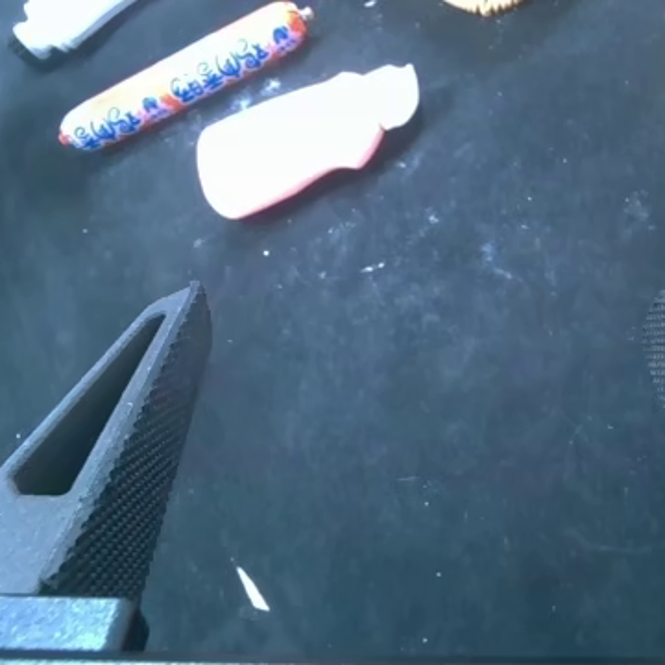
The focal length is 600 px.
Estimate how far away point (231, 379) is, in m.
0.29
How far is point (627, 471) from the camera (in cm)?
21.2
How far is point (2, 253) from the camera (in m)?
0.38
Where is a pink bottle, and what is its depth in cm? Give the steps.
Location: (309, 132)
Opposite edges: (201, 182), (418, 88)
Size in the image = sqrt((418 - 201)^2 + (182 - 88)^2) = 236 px
True size: about 11.9 cm
Depth = focal length * true size / size in the image = 600 * 11.9 / 236 = 30.3 cm
